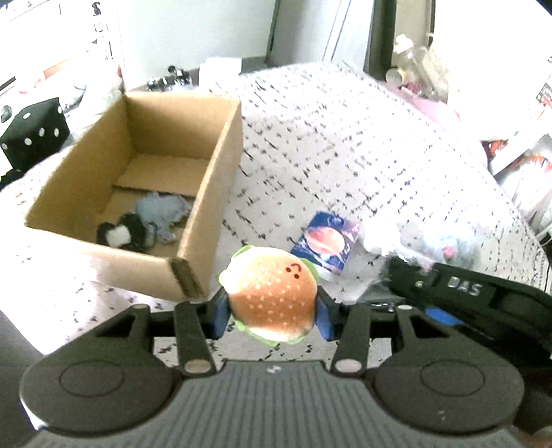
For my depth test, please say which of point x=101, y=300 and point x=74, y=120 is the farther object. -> Point x=74, y=120 is the farther one.
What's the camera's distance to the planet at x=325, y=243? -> Roughly 9in from the viewpoint.
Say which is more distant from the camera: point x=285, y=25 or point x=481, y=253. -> Point x=285, y=25, by depth.
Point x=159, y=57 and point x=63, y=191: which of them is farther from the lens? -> Point x=159, y=57 is more distant.
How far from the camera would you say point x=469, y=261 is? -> Point x=469, y=261 sits about 8in away.
